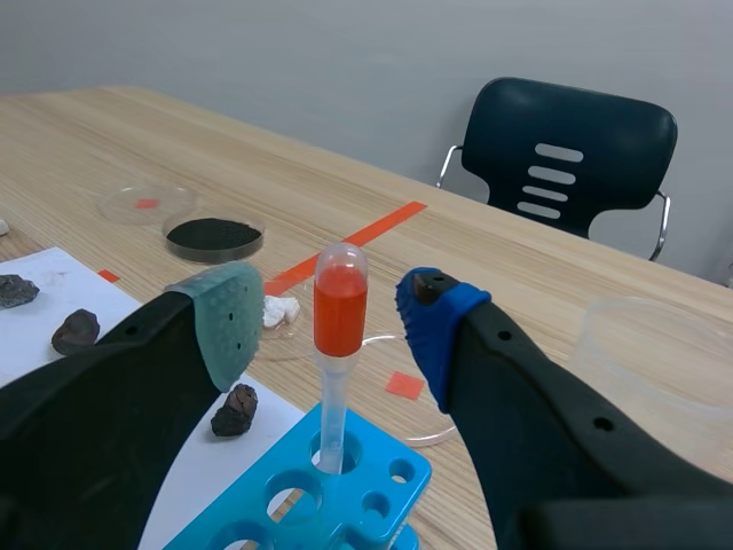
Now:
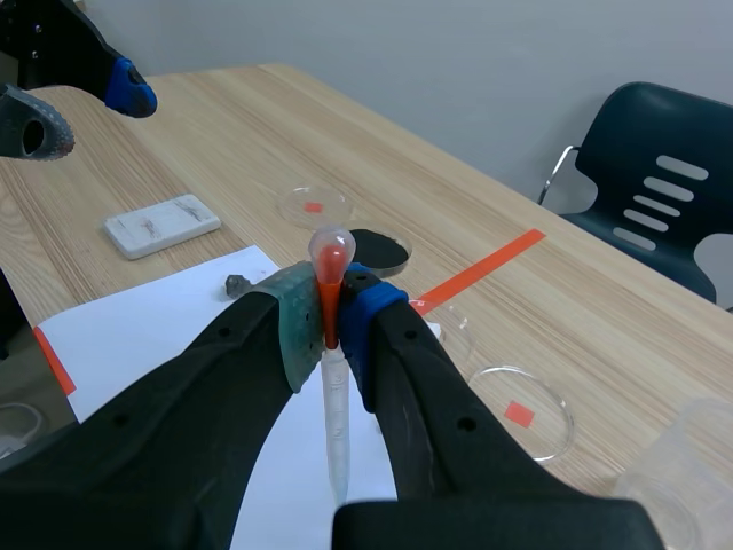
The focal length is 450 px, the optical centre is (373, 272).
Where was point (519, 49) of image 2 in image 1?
[387, 59]
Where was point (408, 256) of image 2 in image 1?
[263, 238]
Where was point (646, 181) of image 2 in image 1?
[530, 171]
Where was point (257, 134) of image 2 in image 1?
[85, 144]
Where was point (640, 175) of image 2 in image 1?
[524, 166]
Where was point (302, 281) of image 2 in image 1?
on the gripper
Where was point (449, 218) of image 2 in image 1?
[316, 199]
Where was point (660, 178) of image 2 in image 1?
[542, 165]
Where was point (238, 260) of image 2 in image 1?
[27, 264]
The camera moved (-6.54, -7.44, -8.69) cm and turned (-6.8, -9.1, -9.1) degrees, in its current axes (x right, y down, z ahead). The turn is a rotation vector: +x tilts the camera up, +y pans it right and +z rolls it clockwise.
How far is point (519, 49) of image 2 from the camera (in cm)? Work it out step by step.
In image 1: (387, 59)
Lens distortion: small
Corrected for the turn = (387, 59) rotated by (6.8, 9.1, 9.1) degrees = (504, -5)
Parallax in y = -5 - 49 = -54 px
Pixels from centre = -5 - 272 = -277 px
Depth = (focal length × move down - pixels from centre × move ahead) / parallax = (450 × (-7.44) - (-277) × (-8.69)) / (-54) = (-3348 - 2407.13) / (-54) = -5755.13 / (-54) = 106.6 cm
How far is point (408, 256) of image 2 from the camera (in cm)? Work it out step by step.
In image 1: (263, 238)
Lens distortion: small
Corrected for the turn = (263, 238) rotated by (6.8, 9.1, 9.1) degrees = (346, 174)
Parallax in y = 174 - 256 = -82 px
Pixels from centre = 174 - 272 = -98 px
Depth = (focal length × move down - pixels from centre × move ahead) / parallax = (450 × (-7.44) - (-98) × (-8.69)) / (-82) = (-3348 - 851.62) / (-82) = -4199.62 / (-82) = 51.2 cm
